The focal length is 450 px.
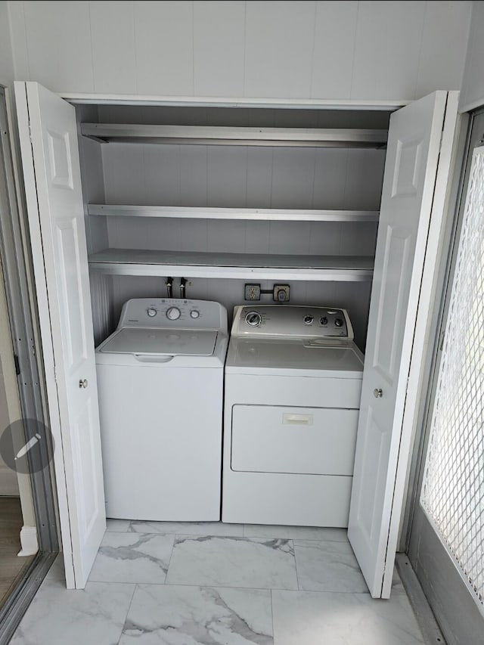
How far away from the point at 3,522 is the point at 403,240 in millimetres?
2238

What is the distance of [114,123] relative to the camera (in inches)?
84.1

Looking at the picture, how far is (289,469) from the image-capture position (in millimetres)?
2102

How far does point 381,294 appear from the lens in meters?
1.75

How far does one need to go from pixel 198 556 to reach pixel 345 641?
27.4 inches

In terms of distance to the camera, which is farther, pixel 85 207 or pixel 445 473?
pixel 85 207

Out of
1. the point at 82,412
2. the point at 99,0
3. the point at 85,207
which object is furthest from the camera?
the point at 85,207

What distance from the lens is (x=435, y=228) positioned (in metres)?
1.40

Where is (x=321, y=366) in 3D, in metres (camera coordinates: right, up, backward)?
(0.35, -0.20, -2.01)

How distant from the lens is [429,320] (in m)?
1.80

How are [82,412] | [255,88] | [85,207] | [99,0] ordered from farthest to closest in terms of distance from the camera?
[85,207], [82,412], [255,88], [99,0]

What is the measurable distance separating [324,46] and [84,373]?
1.45m

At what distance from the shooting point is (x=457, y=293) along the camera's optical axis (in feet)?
5.48

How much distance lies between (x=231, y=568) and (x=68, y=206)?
5.36 feet

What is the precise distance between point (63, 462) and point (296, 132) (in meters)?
1.59

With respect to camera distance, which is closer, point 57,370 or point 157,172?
point 57,370

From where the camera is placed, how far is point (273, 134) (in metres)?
1.88

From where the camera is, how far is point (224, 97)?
151cm

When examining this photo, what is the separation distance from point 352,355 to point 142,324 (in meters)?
1.10

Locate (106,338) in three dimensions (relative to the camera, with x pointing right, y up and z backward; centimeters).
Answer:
(-71, -8, -236)

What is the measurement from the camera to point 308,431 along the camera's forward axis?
205 cm

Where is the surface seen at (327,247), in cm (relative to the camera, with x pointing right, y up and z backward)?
(47, 41, -245)

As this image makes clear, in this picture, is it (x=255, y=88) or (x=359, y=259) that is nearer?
(x=255, y=88)
